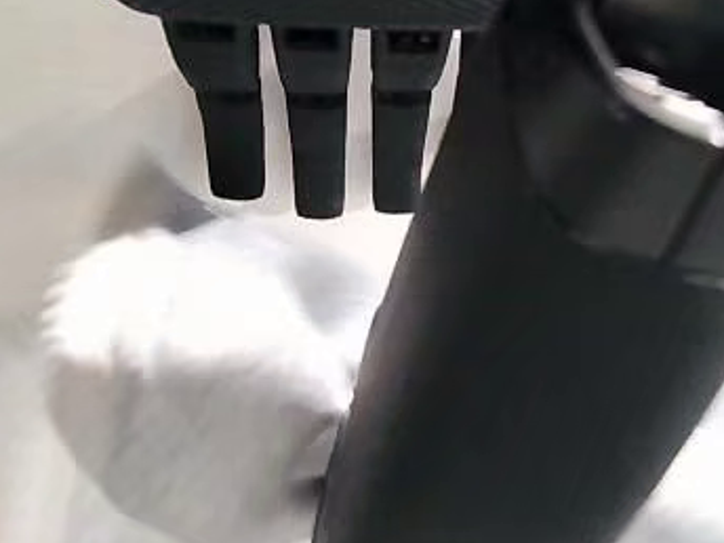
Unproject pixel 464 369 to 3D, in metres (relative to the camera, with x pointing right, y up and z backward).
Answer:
(0.013, -0.012, -0.081)

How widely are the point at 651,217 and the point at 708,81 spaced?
0.01 meters

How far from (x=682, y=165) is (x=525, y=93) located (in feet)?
0.05

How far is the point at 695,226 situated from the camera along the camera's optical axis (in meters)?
0.06

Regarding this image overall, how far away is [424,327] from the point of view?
0.08 metres

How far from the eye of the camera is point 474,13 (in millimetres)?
70

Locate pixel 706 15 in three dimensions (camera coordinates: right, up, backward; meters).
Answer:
(0.032, 0.024, -0.057)

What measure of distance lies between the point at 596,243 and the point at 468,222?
1.4 cm

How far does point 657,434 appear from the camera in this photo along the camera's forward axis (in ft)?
0.26

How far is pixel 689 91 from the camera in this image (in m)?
0.06

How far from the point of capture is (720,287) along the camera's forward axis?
0.07 m

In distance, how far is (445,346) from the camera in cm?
8.0

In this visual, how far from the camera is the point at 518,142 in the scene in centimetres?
6.4

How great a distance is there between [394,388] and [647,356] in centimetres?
3.3

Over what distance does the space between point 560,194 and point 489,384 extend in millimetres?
28

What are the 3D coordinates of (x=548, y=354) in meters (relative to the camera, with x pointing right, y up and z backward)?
(0.022, -0.010, -0.076)

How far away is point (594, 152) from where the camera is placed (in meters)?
0.06
